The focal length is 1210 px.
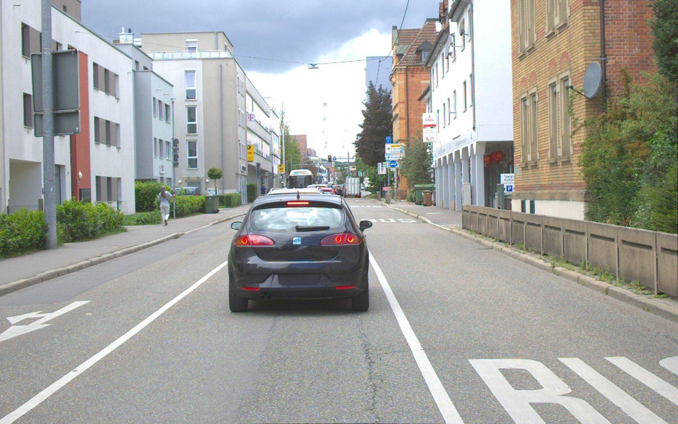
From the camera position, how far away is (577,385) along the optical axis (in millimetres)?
9560

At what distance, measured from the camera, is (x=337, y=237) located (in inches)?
546

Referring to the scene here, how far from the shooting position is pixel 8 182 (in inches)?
1751

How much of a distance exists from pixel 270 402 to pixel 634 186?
55.2ft

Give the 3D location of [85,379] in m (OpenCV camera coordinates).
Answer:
(-2.09, 1.42, 10.07)

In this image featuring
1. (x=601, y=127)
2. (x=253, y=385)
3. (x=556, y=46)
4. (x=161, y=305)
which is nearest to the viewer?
(x=253, y=385)

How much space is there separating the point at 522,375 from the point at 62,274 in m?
14.0

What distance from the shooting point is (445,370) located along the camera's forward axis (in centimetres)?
1033

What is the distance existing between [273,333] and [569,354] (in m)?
3.25

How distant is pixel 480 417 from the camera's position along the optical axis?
8356 millimetres

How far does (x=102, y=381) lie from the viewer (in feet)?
32.9

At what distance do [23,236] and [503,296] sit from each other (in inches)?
559

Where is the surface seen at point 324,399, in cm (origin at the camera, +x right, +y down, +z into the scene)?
(-9, 139, 883)

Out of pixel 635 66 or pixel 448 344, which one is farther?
pixel 635 66

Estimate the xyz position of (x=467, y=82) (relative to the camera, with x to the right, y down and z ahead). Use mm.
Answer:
(6273, -5967, 57937)

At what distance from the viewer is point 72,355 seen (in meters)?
11.7

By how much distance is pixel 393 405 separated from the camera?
8.77 meters

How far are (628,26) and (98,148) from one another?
37.4 m

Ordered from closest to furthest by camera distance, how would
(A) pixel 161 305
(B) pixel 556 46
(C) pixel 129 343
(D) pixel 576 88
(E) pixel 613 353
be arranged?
1. (E) pixel 613 353
2. (C) pixel 129 343
3. (A) pixel 161 305
4. (D) pixel 576 88
5. (B) pixel 556 46

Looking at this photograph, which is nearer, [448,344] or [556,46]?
[448,344]

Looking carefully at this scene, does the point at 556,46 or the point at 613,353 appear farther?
the point at 556,46

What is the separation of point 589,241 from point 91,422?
529 inches

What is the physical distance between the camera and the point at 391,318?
14216 mm
